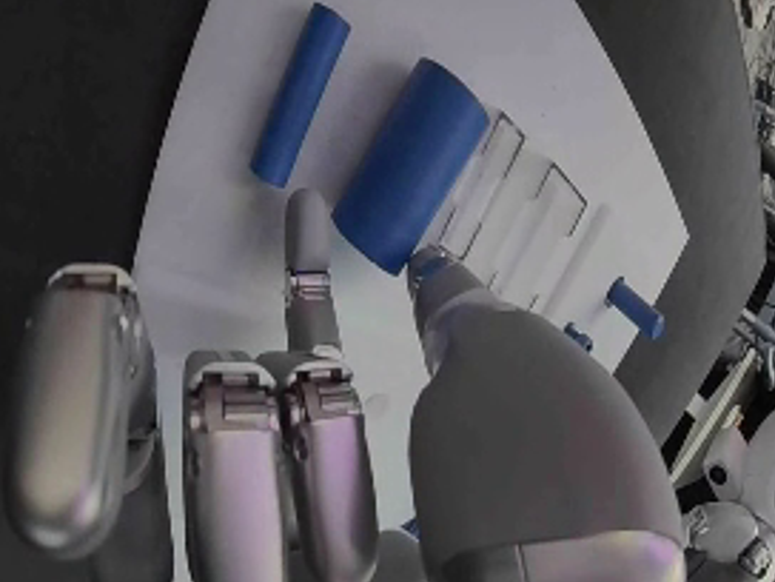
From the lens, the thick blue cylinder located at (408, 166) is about 12.8 cm away.
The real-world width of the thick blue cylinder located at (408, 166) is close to 3.1 cm.
